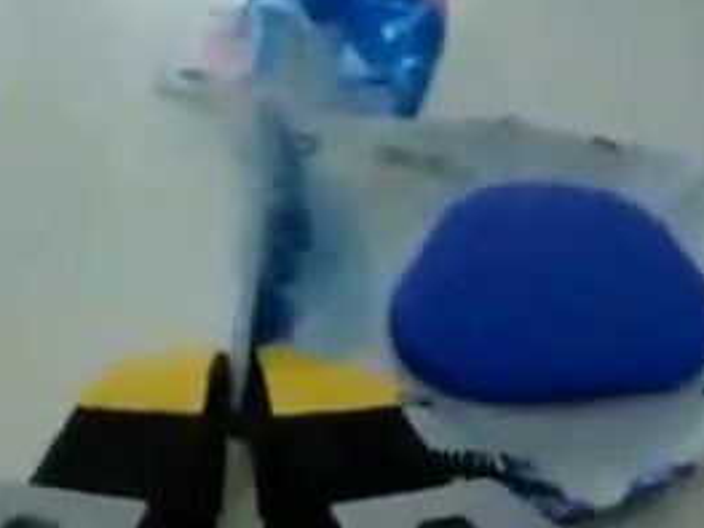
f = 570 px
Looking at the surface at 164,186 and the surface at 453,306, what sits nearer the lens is the surface at 453,306.
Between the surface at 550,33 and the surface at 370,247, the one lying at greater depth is the surface at 550,33.
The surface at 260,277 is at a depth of 5.8 inches.
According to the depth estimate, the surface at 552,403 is 5.7 inches from the camera.
